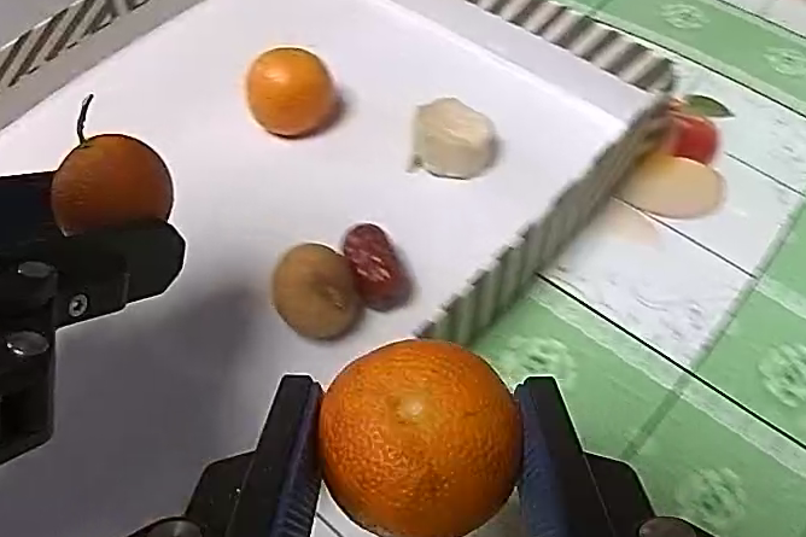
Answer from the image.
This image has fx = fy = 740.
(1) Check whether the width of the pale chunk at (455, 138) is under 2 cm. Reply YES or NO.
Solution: NO.
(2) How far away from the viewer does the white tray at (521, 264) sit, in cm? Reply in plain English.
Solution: Measured from the camera, the white tray at (521, 264) is 22.1 cm away.
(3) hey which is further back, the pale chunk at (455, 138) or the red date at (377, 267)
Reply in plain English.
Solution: Comparing the red date at (377, 267) and the pale chunk at (455, 138), the more distant object is the pale chunk.
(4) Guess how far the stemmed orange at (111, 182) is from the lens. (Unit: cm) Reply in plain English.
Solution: The stemmed orange at (111, 182) sits 16.8 cm from the camera.
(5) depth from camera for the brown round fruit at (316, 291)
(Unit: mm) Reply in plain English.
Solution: From the lens, the brown round fruit at (316, 291) is about 214 mm away.
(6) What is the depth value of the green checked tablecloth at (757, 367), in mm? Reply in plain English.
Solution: Measured from the camera, the green checked tablecloth at (757, 367) is 211 mm away.
